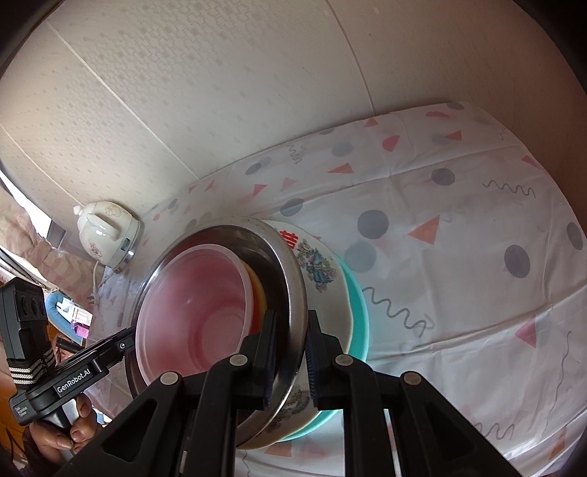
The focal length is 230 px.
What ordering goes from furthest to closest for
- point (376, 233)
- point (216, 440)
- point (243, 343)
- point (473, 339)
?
point (376, 233)
point (473, 339)
point (243, 343)
point (216, 440)

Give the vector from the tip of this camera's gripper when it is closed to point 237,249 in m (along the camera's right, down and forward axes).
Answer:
(-0.039, -0.041, 0.033)

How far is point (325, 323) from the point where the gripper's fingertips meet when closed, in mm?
28

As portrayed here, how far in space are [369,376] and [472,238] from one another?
6.58 inches

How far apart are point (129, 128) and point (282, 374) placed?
0.506 m

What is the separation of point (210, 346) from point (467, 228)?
24.7 cm

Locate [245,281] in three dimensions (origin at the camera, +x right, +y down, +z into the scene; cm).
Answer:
(-2.5, 1.5, 12.8)

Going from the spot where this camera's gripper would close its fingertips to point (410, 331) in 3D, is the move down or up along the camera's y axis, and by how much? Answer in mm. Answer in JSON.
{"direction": "down", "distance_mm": 21}

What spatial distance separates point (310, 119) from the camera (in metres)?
0.353

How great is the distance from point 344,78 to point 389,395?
0.412 metres

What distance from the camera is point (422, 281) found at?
0.159 m

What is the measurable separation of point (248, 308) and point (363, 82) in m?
0.392

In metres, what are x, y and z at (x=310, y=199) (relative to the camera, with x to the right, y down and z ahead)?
(0.025, -0.067, 0.260)

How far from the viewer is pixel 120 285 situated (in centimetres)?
41.7

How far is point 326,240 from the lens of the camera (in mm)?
221

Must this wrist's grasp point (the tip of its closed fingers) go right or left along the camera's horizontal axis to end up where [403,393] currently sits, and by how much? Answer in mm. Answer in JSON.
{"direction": "right", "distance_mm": 37}

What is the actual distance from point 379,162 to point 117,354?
1.087 feet

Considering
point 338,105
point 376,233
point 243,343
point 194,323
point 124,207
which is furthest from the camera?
point 124,207

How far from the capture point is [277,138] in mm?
385

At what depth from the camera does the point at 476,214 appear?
0.155m

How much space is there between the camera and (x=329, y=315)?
0.144m

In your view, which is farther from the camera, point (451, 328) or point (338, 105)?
point (338, 105)

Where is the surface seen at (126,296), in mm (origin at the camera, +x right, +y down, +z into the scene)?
(-337, 84, 375)

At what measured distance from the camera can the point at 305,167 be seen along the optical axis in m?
0.299

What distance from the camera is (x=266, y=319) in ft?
0.357

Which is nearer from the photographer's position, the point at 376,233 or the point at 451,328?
the point at 451,328

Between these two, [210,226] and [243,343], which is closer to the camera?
[243,343]
